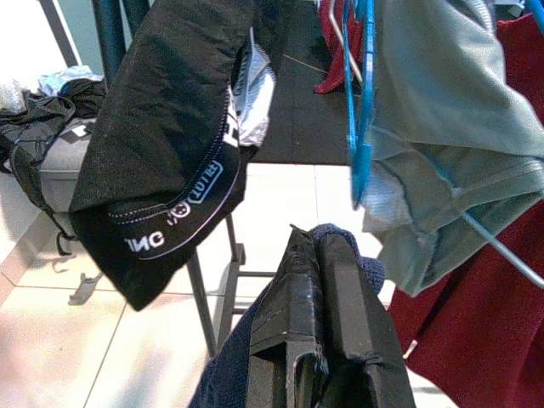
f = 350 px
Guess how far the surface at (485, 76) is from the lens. About 0.199 m.
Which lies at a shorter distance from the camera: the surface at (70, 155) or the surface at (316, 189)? The surface at (70, 155), by the look of it.
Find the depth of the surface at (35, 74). The surface at (35, 74) sits about 0.937 m away.
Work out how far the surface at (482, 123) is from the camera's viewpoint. Depth: 0.210 m.
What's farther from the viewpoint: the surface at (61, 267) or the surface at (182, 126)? It would be the surface at (61, 267).
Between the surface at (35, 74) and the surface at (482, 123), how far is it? The distance is about 1.107 m.
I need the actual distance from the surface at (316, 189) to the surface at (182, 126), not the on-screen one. It's about 0.958 m.
